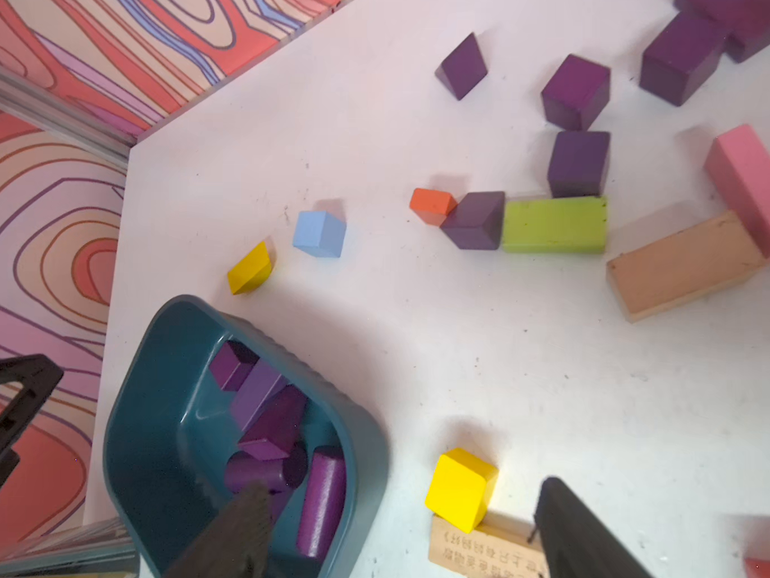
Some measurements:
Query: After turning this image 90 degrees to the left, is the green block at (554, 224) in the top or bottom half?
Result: top
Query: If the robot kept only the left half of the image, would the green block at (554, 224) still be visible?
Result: no
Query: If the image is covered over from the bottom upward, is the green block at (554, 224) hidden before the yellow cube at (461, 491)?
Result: no
